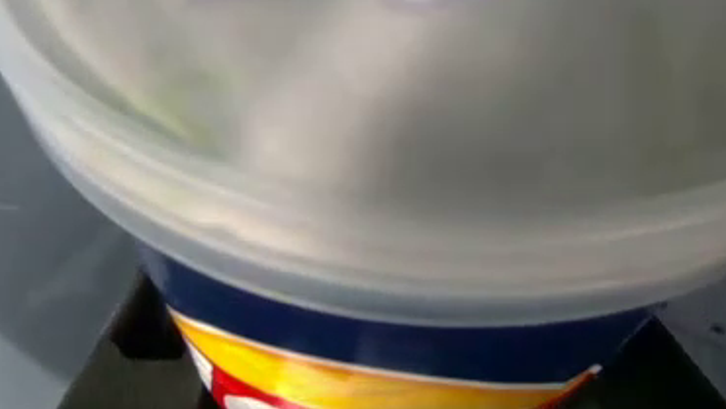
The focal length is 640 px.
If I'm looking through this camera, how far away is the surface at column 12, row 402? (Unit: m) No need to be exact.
It's 0.30 m away.

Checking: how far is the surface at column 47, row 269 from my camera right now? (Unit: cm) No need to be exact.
The surface at column 47, row 269 sits about 34 cm away.

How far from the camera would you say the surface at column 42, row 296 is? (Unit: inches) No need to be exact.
Its depth is about 13 in.

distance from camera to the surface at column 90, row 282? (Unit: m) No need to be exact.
The surface at column 90, row 282 sits about 0.34 m away.

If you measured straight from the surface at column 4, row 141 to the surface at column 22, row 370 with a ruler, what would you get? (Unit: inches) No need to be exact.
The distance is about 6 in.

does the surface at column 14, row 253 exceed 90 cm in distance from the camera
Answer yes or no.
no

